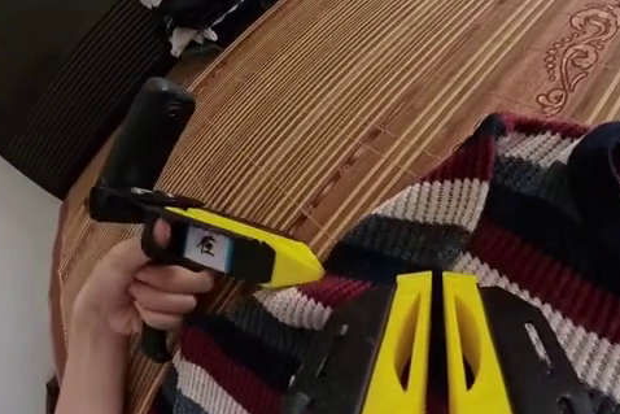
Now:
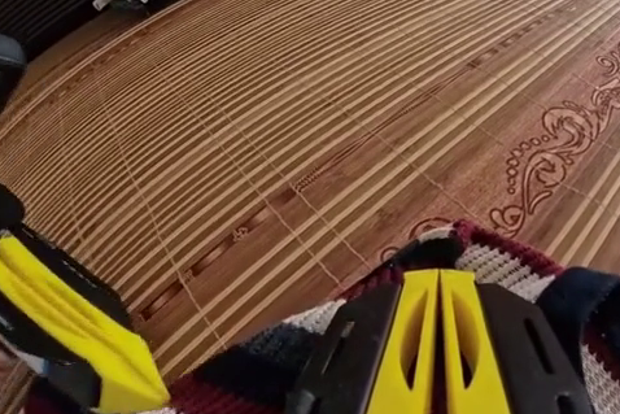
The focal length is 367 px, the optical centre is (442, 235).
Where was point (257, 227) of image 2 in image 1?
[356, 161]
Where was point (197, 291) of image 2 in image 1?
[318, 216]
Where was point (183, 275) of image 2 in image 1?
[306, 209]
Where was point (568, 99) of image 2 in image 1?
[591, 1]
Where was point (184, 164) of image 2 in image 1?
[290, 138]
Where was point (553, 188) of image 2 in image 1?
[588, 69]
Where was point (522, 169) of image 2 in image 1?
[558, 61]
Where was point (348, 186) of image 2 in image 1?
[420, 114]
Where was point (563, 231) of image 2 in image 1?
[602, 99]
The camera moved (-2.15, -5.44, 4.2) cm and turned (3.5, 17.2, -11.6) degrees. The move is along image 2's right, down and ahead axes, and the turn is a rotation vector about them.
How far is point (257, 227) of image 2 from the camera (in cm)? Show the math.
Match in image 1: (356, 161)
Lens distortion: too large to triangulate
Depth by eye ≈ 19.6 cm
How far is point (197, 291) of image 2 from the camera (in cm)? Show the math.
Match in image 1: (318, 216)
Lens distortion: too large to triangulate
Depth by eye ≈ 17.2 cm
